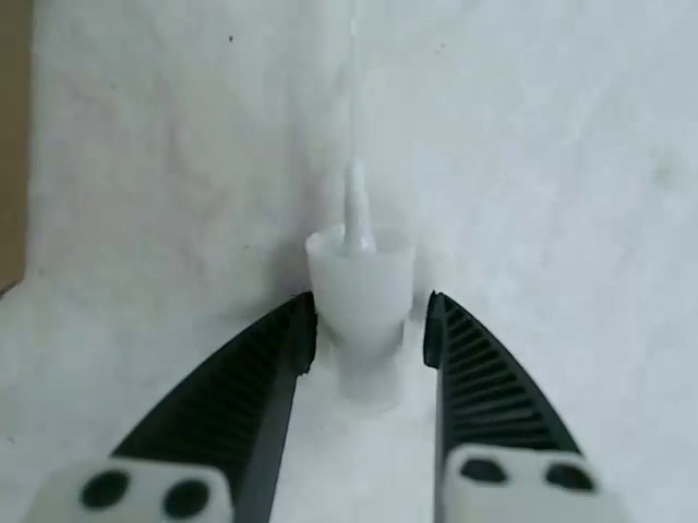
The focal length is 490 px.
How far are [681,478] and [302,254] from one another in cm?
14.7

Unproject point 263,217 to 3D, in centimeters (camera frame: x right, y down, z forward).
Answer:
(-2.5, -1.2, 12.7)

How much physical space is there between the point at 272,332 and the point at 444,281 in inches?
2.00

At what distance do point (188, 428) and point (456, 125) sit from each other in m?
0.093

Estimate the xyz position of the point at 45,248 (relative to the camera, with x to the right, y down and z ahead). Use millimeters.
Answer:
(-79, -3, 123)

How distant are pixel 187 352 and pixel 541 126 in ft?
0.366

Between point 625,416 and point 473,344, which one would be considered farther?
point 625,416

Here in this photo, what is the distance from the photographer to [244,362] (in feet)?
0.349

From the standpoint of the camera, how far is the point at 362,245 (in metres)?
0.119

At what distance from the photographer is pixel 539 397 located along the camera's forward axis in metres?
0.097

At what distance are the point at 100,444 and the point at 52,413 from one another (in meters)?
0.015

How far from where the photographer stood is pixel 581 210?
13.5cm

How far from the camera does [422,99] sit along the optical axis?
4.81 inches

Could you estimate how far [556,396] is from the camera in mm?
152

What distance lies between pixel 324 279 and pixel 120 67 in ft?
0.224

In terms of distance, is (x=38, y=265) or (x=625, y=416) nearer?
(x=38, y=265)

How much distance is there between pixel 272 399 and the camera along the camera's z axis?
0.326ft

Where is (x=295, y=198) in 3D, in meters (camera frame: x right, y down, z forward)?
(-0.017, -0.016, 0.127)

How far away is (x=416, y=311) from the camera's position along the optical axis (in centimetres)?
14.1

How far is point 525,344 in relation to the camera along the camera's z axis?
14.6 centimetres
